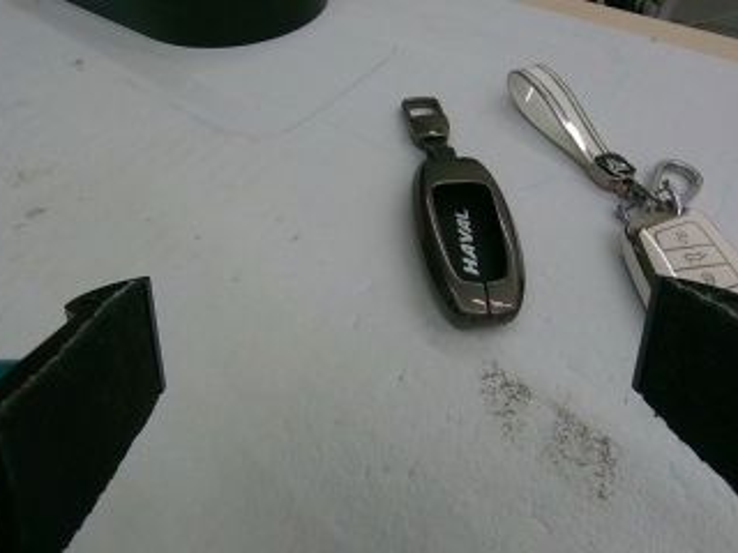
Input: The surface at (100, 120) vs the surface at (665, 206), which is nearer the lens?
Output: the surface at (665, 206)
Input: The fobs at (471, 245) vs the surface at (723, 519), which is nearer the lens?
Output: the surface at (723, 519)
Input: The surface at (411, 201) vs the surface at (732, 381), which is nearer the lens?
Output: the surface at (732, 381)
